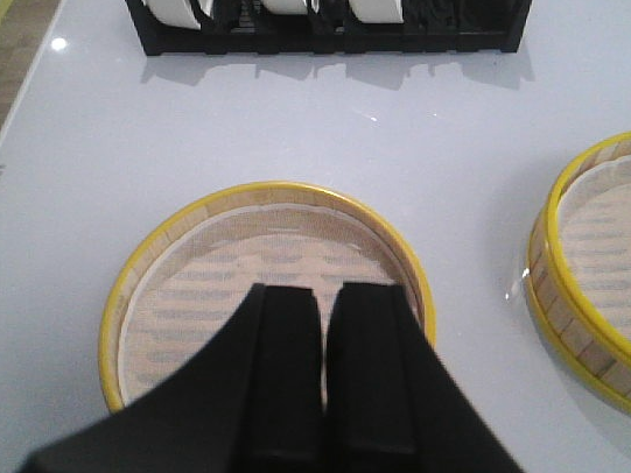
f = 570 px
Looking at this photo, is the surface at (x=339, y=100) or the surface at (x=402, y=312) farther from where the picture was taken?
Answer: surface at (x=339, y=100)
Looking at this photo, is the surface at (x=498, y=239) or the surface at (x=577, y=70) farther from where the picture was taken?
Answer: surface at (x=577, y=70)
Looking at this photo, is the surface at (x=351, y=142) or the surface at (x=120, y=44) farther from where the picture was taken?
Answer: surface at (x=120, y=44)
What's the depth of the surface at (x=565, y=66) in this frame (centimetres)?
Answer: 57.7
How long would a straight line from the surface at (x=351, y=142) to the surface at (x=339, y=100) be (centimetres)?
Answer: 5.7
